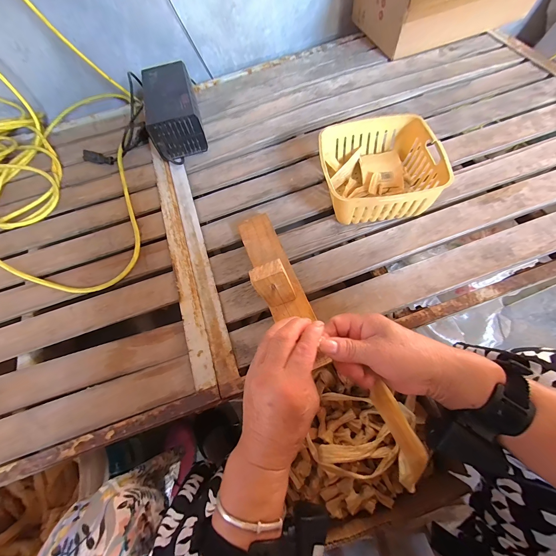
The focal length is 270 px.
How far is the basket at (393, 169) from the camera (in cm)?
46.3
